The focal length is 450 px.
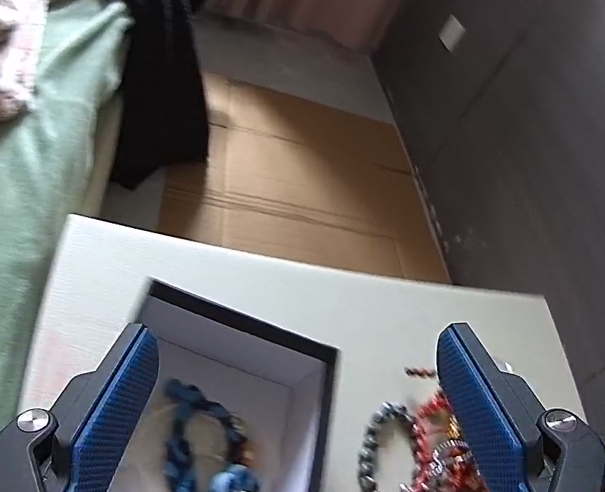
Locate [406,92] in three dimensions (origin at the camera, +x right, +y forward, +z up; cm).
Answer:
(34.1, 137.9, 49.2)

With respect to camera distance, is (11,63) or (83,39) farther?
(83,39)

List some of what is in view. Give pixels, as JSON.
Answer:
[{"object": "blue chain bracelet", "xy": [211, 462]}, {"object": "desk", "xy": [475, 314]}, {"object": "grey bead bracelet", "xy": [382, 454]}, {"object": "red cord bracelet", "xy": [427, 462]}]

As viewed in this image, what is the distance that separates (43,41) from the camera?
14.29 inches

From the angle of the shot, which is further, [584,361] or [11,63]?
[584,361]

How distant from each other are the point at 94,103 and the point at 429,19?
4.071 ft

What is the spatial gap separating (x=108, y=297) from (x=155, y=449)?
9.5 cm

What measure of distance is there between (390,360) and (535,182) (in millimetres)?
714

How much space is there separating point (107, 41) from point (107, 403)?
1.496 feet

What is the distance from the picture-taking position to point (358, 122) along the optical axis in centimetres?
133.4

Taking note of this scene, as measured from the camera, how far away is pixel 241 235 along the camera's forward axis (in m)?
0.899

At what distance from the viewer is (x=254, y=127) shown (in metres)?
1.125

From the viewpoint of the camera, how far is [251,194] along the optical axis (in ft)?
3.214

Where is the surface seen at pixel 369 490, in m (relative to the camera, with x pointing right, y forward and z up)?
(0.040, 0.239, -0.146)

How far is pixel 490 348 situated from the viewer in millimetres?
349

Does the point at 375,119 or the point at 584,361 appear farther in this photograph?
the point at 375,119

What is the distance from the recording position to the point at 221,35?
1.355m

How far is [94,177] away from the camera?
537 mm
